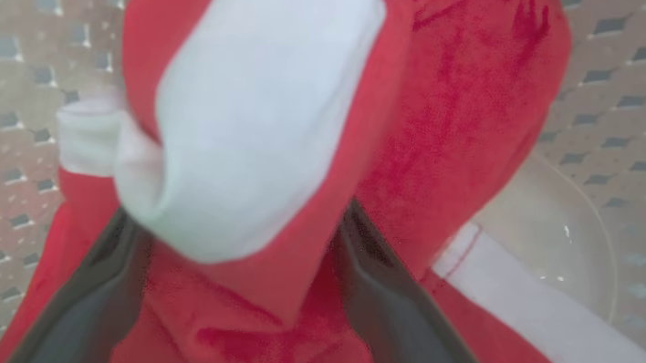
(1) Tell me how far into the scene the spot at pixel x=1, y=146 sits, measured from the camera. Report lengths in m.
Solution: I'd say 0.091 m.
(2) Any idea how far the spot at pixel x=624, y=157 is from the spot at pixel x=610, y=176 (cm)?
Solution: roughly 1.1 cm
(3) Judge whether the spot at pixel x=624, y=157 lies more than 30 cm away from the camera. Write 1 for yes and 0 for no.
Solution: 0
